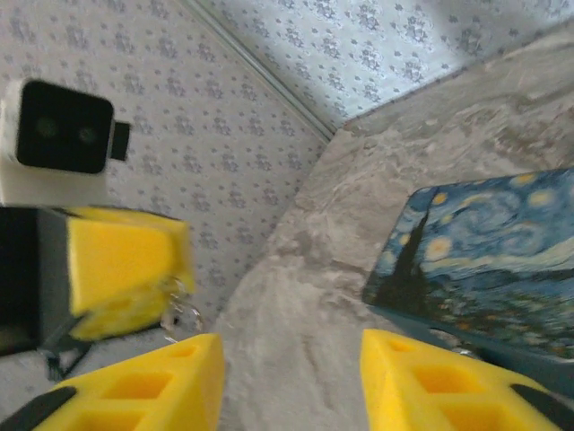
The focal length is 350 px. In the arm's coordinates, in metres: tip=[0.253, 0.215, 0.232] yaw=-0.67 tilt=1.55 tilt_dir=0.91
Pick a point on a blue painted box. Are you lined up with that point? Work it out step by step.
Blue painted box: pixel (484, 251)
Spot straight below the gripper: below the picture
Error right in the picture ≈ 0.053 m
Error up in the picture ≈ 0.135 m
Picture right, in the arm's axes = (cos(yaw), sin(yaw)) = (cos(-0.67), sin(-0.67)) = (0.784, -0.621)
Picture up, in the arm's axes = (-sin(yaw), cos(yaw)) = (0.621, 0.784)
Move = error right × picture right + error up × picture up = 0.053 × (0.784, -0.621) + 0.135 × (0.621, 0.784) = (0.125, 0.073) m
Target = tip + move = (0.253, 0.215) + (0.125, 0.073) = (0.378, 0.288) m
Length of the move = √(0.125² + 0.073²) = 0.145 m
Lined up (within 0.02 m)? 0.145 ≥ 0.02, so no
